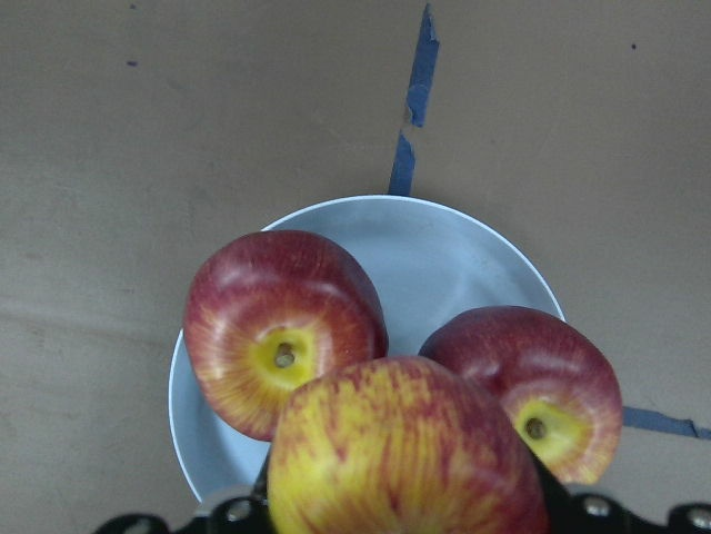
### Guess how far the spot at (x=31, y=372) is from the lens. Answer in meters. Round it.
~0.24 m

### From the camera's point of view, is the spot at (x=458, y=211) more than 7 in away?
yes

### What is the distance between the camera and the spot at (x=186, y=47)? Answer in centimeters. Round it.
~23 cm

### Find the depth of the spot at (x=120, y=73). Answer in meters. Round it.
~0.23 m

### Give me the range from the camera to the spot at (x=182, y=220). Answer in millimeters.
~236 mm

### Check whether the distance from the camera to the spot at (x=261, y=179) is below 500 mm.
yes

